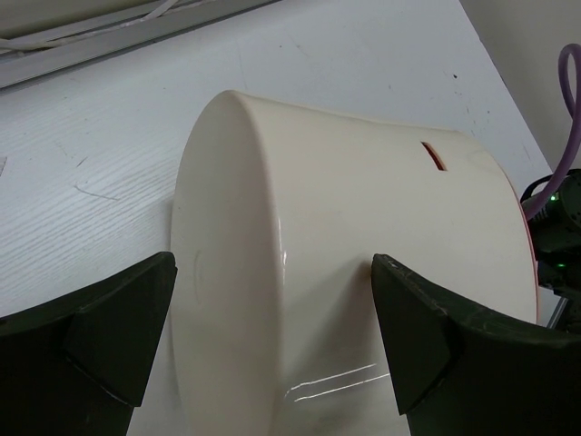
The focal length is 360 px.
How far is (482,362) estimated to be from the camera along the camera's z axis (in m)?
0.064

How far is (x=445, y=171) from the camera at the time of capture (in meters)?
0.195

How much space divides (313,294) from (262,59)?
393 mm

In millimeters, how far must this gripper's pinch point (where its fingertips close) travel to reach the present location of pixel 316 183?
38

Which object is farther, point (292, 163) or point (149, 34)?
point (149, 34)

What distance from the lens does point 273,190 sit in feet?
0.472

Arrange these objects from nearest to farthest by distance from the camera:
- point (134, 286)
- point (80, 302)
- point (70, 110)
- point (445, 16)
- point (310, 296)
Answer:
point (80, 302), point (134, 286), point (310, 296), point (70, 110), point (445, 16)

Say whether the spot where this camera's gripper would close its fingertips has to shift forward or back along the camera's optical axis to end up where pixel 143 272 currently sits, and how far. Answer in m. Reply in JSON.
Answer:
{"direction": "back", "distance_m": 0.031}

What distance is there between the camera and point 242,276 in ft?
0.531

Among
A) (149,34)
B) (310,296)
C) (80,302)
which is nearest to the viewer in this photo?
(80,302)

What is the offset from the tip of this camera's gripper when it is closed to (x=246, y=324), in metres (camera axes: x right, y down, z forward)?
(-0.011, 0.029, 0.009)

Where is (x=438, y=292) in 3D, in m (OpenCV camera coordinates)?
(0.043, 0.020, 0.098)

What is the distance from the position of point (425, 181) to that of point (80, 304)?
0.528 ft

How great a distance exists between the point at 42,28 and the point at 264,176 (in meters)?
0.355

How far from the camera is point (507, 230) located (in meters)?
0.195

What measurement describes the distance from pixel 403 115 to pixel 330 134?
17.24 inches

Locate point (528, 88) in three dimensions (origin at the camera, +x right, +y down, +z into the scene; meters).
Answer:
(0.532, -0.288, 0.764)

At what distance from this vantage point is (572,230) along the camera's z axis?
28.3cm

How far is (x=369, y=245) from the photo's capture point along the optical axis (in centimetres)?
15.4

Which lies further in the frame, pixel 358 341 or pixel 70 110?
pixel 70 110

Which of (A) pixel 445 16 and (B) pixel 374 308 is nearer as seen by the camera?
(B) pixel 374 308

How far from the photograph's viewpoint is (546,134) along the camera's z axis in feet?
2.576

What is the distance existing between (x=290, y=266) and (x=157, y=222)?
254 mm

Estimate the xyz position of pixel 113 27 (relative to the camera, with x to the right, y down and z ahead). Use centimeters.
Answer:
(-18.5, -21.0, 38.2)

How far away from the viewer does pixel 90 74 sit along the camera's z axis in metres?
0.352

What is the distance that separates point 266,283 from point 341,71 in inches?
17.85

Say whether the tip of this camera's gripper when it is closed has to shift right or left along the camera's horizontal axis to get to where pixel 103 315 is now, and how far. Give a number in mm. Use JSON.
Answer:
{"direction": "left", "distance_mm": 42}
